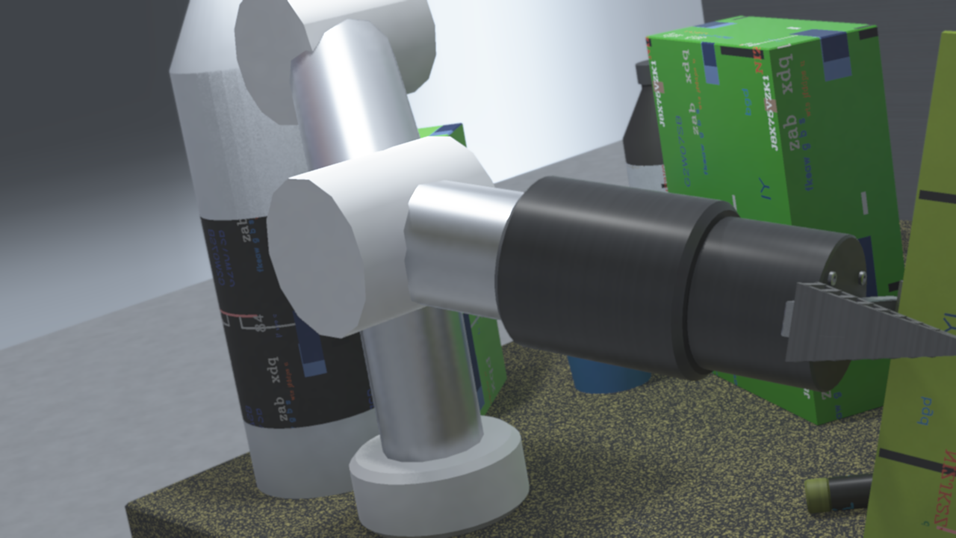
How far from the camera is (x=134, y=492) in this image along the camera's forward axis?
3811 millimetres

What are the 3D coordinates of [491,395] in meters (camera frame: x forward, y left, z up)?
(1.021, -0.008, -0.075)

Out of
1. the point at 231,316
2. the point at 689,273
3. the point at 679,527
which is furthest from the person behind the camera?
the point at 231,316

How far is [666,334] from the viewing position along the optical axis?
610 millimetres

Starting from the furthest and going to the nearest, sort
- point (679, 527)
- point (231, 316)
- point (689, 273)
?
point (231, 316) → point (679, 527) → point (689, 273)

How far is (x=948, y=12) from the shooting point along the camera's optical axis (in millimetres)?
3287

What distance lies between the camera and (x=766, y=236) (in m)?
0.61

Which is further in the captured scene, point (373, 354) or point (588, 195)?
point (373, 354)

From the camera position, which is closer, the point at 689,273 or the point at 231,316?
the point at 689,273

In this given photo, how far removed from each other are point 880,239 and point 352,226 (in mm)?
343

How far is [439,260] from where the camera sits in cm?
66.3

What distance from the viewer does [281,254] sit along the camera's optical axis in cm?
70.2

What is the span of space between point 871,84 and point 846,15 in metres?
2.69

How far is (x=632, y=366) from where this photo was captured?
63.6cm

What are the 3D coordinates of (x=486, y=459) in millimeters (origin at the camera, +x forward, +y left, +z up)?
(831, -4, -92)

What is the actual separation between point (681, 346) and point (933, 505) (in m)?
0.10

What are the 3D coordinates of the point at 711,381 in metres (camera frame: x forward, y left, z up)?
(0.993, -0.135, -0.065)

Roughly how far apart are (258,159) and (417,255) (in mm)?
229

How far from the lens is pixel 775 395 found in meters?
0.93

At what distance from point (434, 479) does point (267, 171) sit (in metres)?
0.18

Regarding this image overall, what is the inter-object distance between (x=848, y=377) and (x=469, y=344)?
0.715 ft

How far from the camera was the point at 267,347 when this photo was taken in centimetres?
89.9
